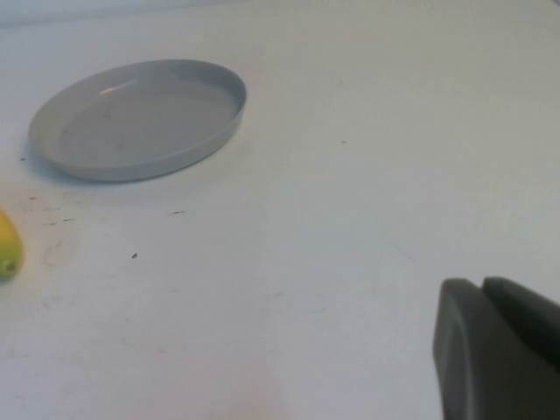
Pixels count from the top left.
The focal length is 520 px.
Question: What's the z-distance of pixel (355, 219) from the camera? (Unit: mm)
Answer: 350 mm.

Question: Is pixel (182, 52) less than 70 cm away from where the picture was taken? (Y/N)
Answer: Y.

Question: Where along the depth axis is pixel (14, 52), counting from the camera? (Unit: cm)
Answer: 57.4 cm.

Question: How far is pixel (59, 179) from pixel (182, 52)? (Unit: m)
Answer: 0.228 m.

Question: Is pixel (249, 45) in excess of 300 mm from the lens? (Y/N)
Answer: Y.

